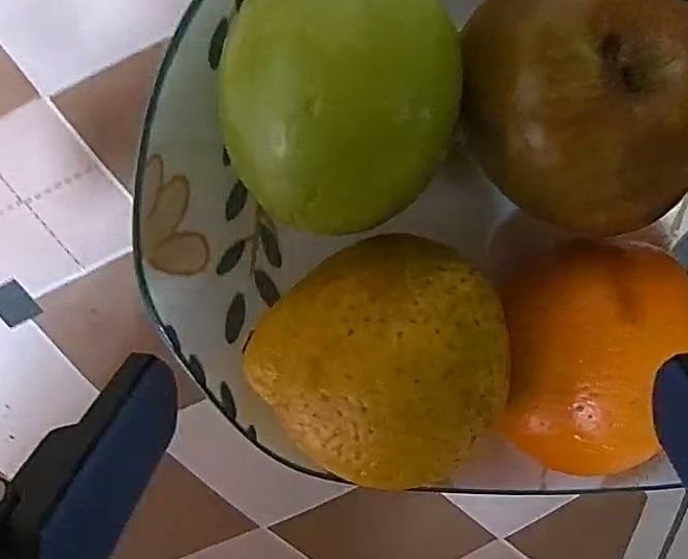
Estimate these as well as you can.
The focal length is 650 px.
**Question:** Estimate the camera's range to pixel (155, 316). (Unit: millimeters)
**Answer:** 149 mm.

**Question:** Guess how far pixel (509, 532) is from the lens. (Unit: millimeters)
**Answer:** 217 mm.

**Question:** Can you tell how much farther the camera is from pixel (590, 481) than from pixel (634, 60)? (Unit: millimeters)
**Answer:** 67 mm.

